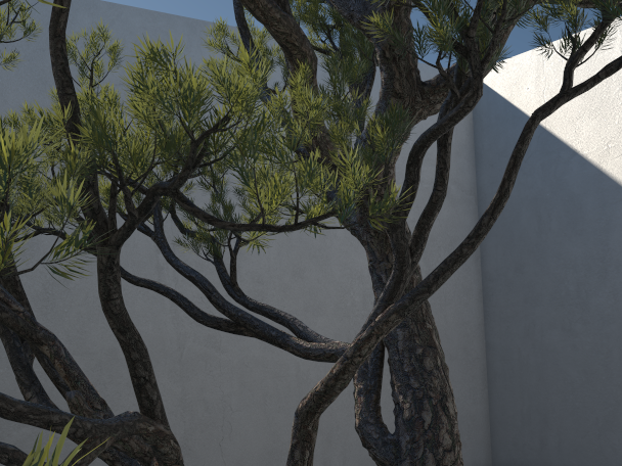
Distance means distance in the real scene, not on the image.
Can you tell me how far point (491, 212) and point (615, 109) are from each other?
13.9ft

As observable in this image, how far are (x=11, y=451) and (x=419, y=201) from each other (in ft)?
17.1

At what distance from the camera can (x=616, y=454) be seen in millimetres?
5213

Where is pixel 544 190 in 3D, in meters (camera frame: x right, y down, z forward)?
(1.50, -0.28, 5.77)

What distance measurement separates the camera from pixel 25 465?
34 cm

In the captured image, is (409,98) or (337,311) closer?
(409,98)

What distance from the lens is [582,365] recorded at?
5.45 meters

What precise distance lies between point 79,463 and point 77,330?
3622 mm

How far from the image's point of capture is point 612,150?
5353 millimetres

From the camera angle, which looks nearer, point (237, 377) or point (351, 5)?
point (351, 5)

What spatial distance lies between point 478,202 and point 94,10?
9.22ft

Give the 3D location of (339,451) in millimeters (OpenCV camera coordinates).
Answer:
(166, 1312, 5355)

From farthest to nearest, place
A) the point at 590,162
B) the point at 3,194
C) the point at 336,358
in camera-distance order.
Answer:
the point at 590,162, the point at 336,358, the point at 3,194

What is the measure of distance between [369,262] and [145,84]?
49.4 inches

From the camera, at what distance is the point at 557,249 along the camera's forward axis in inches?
223

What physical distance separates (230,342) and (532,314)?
204cm

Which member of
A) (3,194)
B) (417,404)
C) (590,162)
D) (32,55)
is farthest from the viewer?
(590,162)

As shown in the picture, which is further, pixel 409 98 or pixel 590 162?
pixel 590 162

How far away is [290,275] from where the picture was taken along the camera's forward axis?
5325 millimetres

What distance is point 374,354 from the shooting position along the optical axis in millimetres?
2087

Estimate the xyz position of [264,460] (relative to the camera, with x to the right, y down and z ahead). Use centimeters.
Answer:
(-27, 129, 506)

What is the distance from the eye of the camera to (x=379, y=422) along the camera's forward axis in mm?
1989

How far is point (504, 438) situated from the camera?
5.97 metres
